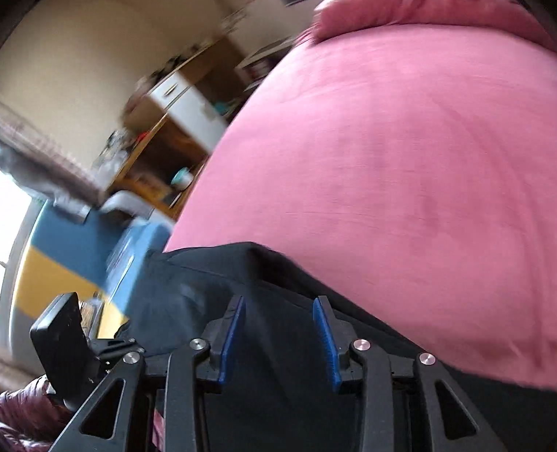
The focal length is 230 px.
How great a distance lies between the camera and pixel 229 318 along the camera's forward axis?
9.8 centimetres

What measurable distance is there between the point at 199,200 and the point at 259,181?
0.524ft

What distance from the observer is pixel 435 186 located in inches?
6.98

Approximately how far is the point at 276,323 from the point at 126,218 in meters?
1.401

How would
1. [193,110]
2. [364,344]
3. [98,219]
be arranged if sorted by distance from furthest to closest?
1. [193,110]
2. [98,219]
3. [364,344]

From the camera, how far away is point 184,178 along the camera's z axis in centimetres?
127.4

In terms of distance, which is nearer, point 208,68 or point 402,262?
point 402,262

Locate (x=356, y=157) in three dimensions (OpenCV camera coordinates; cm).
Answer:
(9.3, -8.3, 25.1)

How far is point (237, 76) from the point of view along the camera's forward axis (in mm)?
1642

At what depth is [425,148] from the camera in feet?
0.669

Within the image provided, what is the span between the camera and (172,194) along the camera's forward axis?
134.7cm

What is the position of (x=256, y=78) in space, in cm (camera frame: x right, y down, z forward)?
(-16.2, -112.3, 143.9)

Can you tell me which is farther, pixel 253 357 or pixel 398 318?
pixel 253 357

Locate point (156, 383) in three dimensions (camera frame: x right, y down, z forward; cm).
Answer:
(-4.4, 5.6, 5.7)

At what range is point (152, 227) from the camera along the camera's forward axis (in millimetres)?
815

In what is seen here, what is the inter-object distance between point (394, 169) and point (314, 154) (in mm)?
115

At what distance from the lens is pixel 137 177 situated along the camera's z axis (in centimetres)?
116.2

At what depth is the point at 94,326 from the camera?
29.00 inches

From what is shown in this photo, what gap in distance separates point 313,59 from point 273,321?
72.2cm

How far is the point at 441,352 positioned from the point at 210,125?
167.4 centimetres

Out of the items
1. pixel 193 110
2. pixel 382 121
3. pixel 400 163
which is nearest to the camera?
pixel 400 163

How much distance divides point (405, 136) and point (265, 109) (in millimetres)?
355
